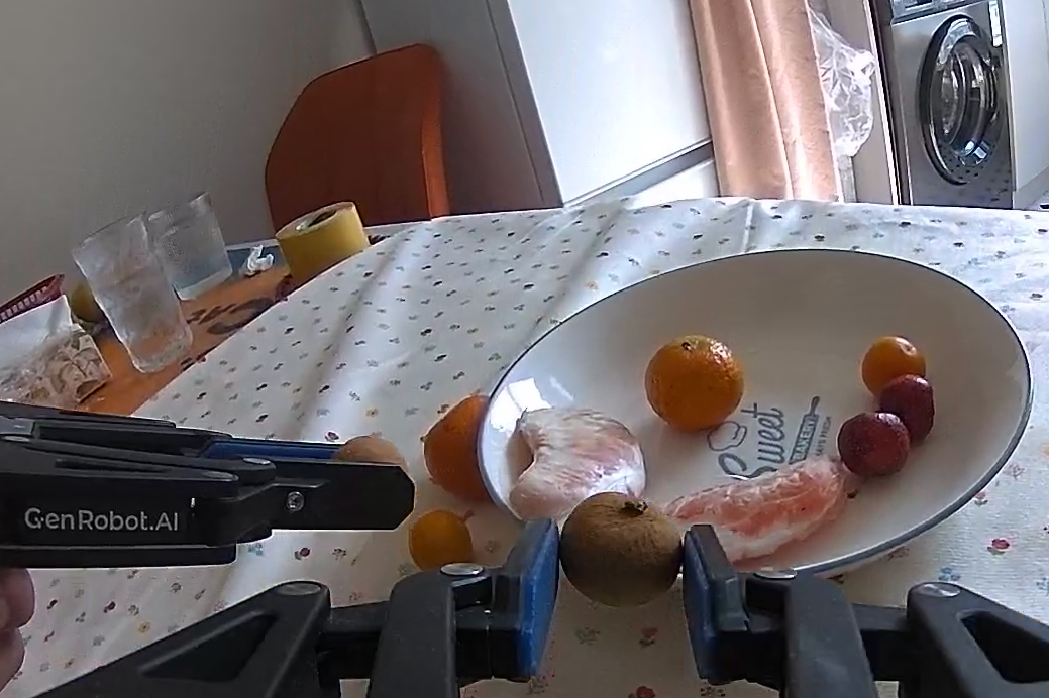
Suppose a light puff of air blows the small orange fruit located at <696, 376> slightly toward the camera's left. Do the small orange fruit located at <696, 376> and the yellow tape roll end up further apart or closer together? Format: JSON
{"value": "closer together"}
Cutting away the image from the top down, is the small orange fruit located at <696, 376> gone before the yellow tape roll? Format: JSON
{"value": "no"}
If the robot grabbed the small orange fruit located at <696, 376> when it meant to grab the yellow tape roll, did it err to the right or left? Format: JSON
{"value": "right"}
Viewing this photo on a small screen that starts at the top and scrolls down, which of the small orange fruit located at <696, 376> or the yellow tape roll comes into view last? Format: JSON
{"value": "the small orange fruit"}
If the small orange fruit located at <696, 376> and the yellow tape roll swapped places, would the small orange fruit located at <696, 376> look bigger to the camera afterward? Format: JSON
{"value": "no"}
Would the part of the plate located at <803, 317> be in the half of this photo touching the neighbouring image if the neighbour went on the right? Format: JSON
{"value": "yes"}
